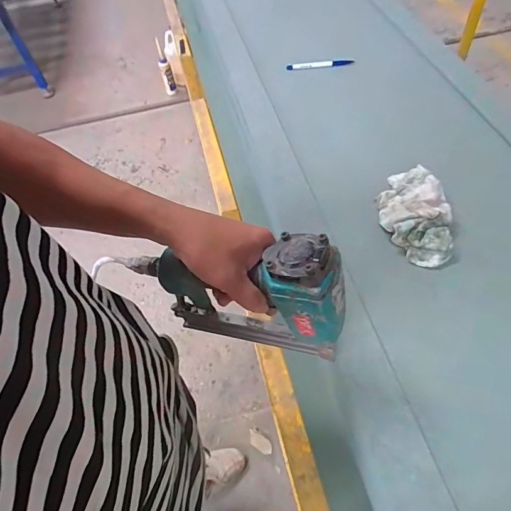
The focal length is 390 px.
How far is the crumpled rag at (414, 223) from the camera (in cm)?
59.5
